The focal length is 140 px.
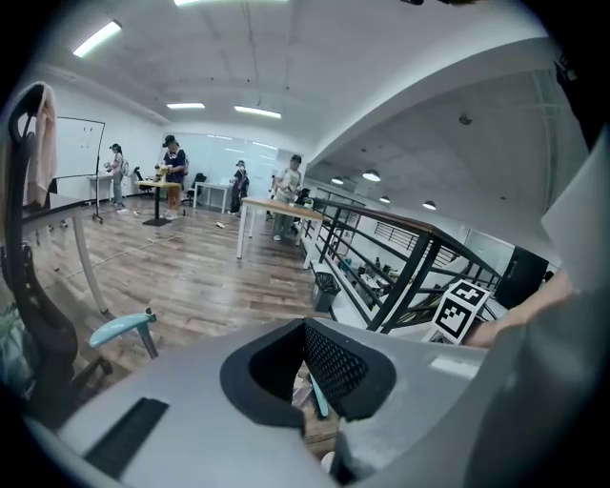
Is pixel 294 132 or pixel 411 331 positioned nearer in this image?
pixel 411 331

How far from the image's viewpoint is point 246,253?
1.97m

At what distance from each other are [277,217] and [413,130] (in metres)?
3.79

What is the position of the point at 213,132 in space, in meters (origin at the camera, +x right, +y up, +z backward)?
(-2.932, 3.705, -3.569)

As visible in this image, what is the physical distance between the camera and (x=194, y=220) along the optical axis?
102.88 inches

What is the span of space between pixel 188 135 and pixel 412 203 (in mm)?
9748

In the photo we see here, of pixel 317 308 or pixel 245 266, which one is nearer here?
pixel 317 308

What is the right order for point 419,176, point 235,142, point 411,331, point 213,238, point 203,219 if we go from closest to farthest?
point 411,331 < point 213,238 < point 203,219 < point 235,142 < point 419,176

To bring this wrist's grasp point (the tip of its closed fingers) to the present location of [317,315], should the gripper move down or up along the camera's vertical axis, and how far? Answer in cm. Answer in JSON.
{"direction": "down", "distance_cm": 58.4}

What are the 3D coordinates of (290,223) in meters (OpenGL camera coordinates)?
(-0.256, 0.430, -2.801)

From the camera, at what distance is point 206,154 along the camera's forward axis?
3.85 meters

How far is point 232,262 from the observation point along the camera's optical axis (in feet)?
5.35

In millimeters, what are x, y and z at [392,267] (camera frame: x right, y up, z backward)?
(4985, -1237, -7287)

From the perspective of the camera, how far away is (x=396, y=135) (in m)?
2.82

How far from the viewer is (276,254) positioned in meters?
2.22

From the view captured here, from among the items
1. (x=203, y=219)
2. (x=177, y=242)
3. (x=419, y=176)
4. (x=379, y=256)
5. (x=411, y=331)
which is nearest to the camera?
(x=411, y=331)

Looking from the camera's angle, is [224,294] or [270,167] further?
[270,167]

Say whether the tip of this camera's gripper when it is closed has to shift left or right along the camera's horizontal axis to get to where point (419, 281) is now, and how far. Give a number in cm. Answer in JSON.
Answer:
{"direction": "right", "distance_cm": 74.8}

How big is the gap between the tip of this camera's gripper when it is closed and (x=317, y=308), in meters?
1.26

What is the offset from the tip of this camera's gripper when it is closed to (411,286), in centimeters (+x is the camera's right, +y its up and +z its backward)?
(71.0, -22.0, -69.8)

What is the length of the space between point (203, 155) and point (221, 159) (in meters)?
0.70

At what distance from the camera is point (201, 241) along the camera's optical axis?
6.132 feet

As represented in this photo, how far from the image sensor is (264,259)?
193.4 cm

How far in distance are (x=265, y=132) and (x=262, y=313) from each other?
507.5cm

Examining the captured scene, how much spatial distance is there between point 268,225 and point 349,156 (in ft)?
14.11

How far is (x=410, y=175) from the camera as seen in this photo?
4.66 meters

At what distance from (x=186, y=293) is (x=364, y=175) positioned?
4.82 m
